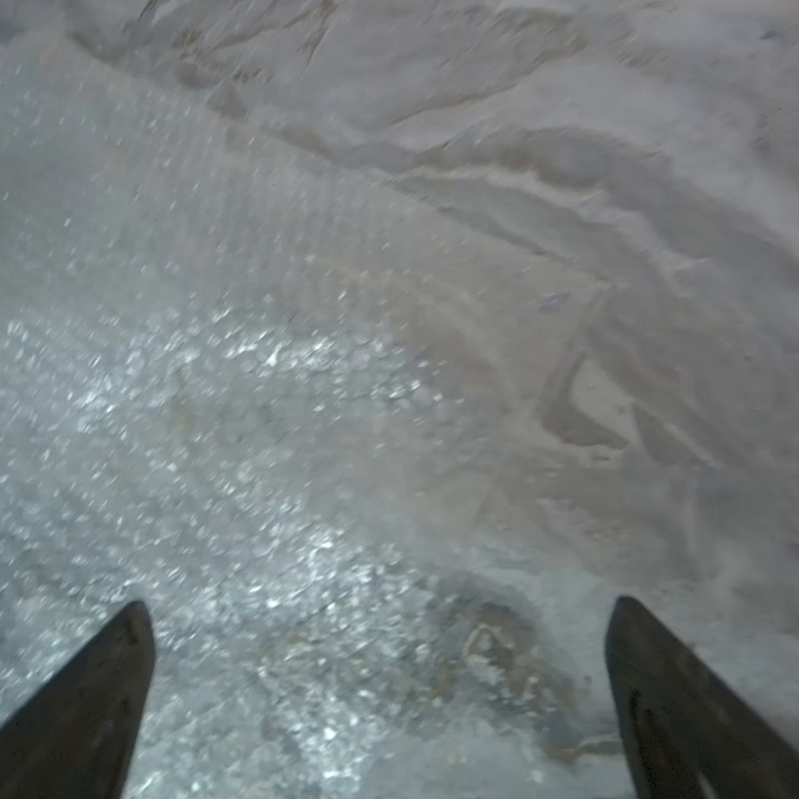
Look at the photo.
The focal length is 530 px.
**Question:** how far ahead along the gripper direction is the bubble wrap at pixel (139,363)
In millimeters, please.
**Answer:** 169 millimeters

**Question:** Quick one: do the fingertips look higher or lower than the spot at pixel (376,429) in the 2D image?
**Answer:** lower

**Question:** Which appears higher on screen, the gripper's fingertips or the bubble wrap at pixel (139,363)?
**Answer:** the bubble wrap at pixel (139,363)

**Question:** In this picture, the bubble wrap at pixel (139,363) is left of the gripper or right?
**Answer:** left

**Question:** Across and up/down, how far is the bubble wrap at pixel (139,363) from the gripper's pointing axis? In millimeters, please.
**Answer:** 126 millimeters left, then 46 millimeters down

